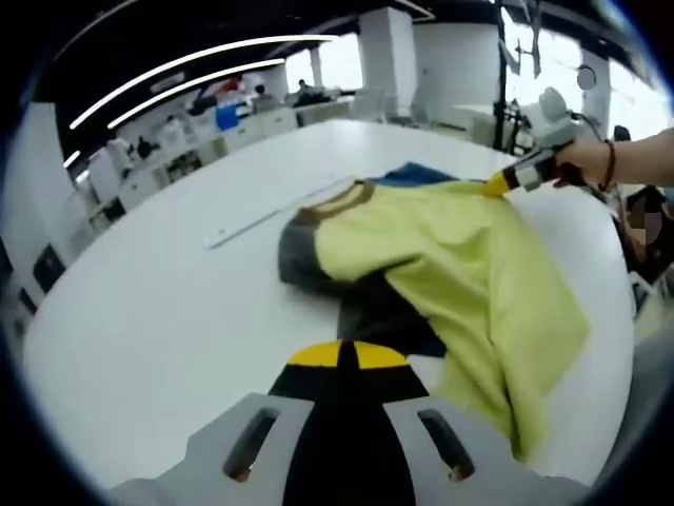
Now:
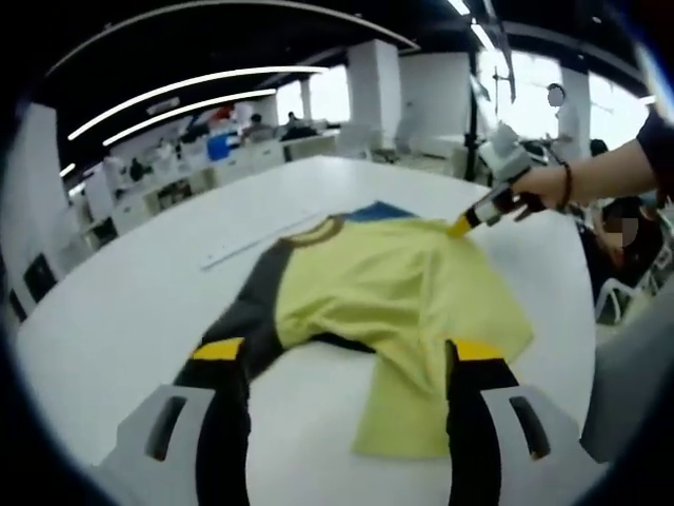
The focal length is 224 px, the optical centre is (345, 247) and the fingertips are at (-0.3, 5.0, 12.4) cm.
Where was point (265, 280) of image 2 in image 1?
[295, 257]
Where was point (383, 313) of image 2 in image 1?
[440, 290]
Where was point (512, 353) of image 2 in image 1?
[570, 356]
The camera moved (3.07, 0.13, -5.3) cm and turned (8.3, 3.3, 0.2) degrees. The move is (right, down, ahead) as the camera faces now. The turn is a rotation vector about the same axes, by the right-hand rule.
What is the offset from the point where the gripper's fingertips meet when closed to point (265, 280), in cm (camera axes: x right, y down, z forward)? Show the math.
Same point in image 1: (295, 257)
Lens distortion: too large to triangulate
Estimated depth ≈ 29.4 cm
Right of the camera ≈ -11.0 cm
Down from the camera ≈ 4.6 cm
Offset = (right, down, depth) − fingertips = (-11.0, 4.6, 29.4) − (-0.3, 5.0, 12.4) = (-10.7, -0.4, 17.0) cm
Between the fingers? no
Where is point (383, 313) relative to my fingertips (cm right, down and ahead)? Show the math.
Same point in image 1: (440, 290)
Lens distortion: too large to triangulate
Estimated depth ≈ 21.2 cm
Right of the camera ≈ 3.8 cm
Down from the camera ≈ 6.5 cm
Offset = (right, down, depth) − fingertips = (3.8, 6.5, 21.2) − (-0.3, 5.0, 12.4) = (4.1, 1.5, 8.8) cm
Between the fingers? no
